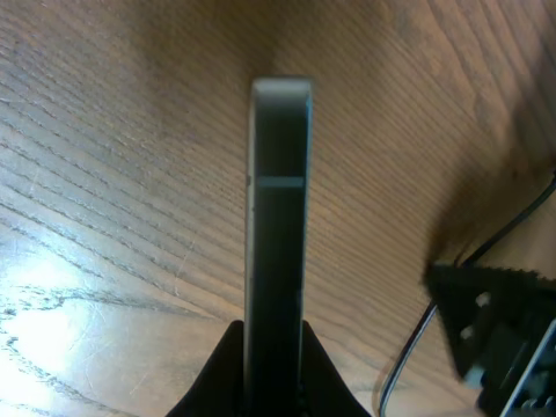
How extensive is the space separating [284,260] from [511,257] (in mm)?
299

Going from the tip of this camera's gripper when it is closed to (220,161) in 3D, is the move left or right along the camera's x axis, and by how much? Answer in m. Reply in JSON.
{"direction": "left", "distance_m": 0.025}

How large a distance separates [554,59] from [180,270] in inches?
10.39

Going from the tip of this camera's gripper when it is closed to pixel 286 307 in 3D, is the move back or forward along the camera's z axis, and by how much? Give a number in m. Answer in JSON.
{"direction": "back", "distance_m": 0.029}

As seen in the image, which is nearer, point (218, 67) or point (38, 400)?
point (218, 67)

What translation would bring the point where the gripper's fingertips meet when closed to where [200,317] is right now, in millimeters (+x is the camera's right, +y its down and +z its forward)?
(-40, 26, 111)

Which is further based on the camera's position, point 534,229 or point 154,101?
point 534,229

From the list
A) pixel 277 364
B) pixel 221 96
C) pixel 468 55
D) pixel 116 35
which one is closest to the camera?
pixel 277 364

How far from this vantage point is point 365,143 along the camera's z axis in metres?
0.207

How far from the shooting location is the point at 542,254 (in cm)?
31.5

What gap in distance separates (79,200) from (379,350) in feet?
0.739

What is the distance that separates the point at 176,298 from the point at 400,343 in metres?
0.177

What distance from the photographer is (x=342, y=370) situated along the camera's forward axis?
0.880 ft

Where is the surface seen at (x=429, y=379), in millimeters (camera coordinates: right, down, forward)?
(127, 143, 315)

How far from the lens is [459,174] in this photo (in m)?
0.243

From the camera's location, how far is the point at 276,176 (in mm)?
63

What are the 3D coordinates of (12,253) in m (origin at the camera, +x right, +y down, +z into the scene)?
(-0.114, 0.019, 0.157)

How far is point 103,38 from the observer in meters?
0.143

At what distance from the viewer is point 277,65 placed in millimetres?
173

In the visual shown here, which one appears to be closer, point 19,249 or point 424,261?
point 19,249

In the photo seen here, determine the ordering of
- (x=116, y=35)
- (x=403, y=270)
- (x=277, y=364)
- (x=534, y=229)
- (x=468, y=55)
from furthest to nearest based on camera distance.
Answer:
(x=534, y=229) → (x=403, y=270) → (x=468, y=55) → (x=116, y=35) → (x=277, y=364)

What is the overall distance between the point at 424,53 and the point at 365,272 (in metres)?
0.132

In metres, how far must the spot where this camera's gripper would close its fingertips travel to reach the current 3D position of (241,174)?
0.105

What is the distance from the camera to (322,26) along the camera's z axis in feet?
0.572

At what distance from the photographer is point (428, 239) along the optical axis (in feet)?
0.833

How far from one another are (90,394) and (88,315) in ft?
0.165

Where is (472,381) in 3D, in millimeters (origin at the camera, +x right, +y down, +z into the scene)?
(101, 90, 195)
